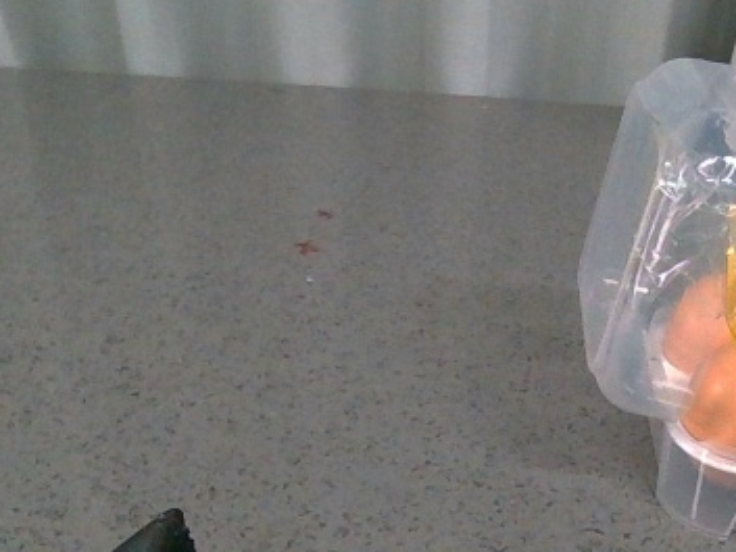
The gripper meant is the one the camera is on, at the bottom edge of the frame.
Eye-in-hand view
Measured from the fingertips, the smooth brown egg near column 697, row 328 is 165 mm away.
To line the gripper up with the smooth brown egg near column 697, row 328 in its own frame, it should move 64 mm to the right and 46 mm down.
